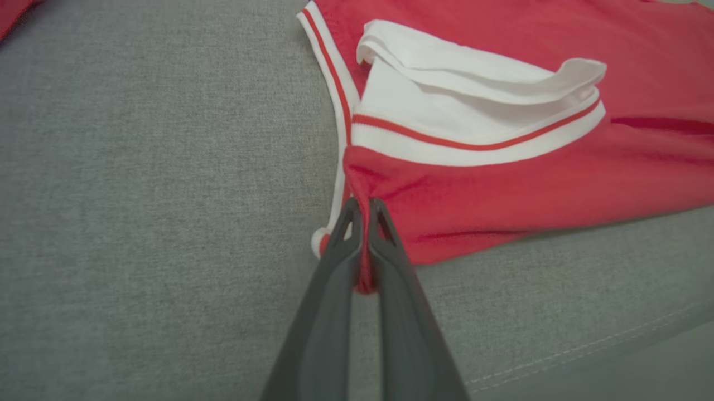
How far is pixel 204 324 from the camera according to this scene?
108mm

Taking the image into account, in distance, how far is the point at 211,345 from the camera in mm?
108

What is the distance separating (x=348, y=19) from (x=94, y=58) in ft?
0.46

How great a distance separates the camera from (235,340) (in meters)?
0.11

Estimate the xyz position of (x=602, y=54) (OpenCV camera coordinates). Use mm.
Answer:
(191, -106, 202)

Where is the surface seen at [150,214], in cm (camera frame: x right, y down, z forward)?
(-8.8, 1.0, 11.5)

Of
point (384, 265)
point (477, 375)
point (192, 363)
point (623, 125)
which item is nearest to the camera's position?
point (384, 265)

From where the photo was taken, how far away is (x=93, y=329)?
0.330ft

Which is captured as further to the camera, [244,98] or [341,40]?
[341,40]

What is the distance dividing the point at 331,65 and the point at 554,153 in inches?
5.43

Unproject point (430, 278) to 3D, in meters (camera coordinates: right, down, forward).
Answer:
(0.036, 0.042, 0.130)

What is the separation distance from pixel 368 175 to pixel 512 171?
0.275ft

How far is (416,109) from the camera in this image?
0.447ft

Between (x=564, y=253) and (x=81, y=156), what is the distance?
246mm

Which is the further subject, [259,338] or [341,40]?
[341,40]

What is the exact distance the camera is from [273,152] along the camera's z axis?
133 mm

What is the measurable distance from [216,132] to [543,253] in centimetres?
18.1

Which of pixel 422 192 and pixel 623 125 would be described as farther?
pixel 623 125

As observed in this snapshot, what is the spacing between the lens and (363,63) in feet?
0.51

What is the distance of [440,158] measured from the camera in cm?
13.4

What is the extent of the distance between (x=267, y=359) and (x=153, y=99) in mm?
133

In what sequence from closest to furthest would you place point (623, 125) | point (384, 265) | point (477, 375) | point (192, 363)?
point (384, 265) → point (192, 363) → point (477, 375) → point (623, 125)

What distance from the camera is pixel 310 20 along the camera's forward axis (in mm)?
160
